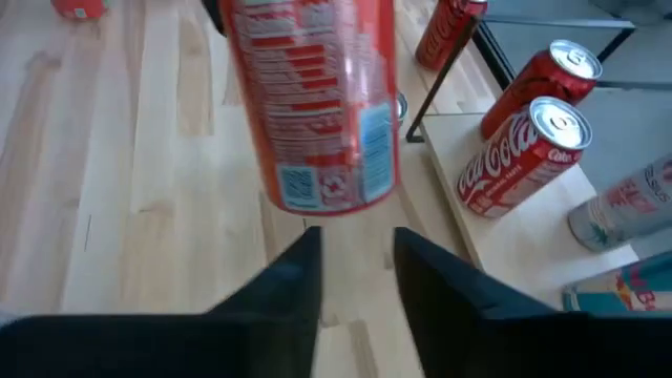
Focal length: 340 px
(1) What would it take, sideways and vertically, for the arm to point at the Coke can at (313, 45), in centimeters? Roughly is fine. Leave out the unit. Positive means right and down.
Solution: (-2, -6)
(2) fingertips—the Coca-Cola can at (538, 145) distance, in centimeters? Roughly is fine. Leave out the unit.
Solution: 23
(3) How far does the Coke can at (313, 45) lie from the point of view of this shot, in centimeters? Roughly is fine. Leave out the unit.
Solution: 11
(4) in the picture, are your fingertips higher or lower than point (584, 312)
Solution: higher
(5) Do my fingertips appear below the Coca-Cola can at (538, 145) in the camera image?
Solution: yes
